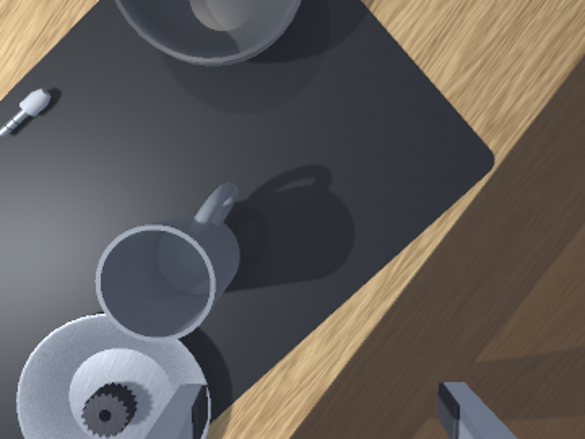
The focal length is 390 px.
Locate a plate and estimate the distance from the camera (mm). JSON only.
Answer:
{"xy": [80, 376], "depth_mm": 341}

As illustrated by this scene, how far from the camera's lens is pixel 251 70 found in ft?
1.05

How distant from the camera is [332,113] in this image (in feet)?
1.06

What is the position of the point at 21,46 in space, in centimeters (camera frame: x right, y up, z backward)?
(-22.0, 14.1, -32.3)

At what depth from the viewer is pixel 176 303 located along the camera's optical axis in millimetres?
304

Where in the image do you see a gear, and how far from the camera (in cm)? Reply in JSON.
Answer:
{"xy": [109, 410], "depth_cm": 32.4}

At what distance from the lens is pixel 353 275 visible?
335 millimetres

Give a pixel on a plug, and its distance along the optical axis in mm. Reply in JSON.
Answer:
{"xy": [28, 108], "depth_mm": 314}

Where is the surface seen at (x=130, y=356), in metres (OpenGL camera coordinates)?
(-0.140, -0.119, -0.339)

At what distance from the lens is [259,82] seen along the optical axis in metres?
0.32

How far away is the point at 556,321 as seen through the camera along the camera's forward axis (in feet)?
4.04

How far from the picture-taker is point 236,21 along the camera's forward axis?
1.031ft

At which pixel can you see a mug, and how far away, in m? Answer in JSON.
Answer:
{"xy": [169, 270], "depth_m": 0.332}

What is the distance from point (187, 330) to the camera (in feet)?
0.78
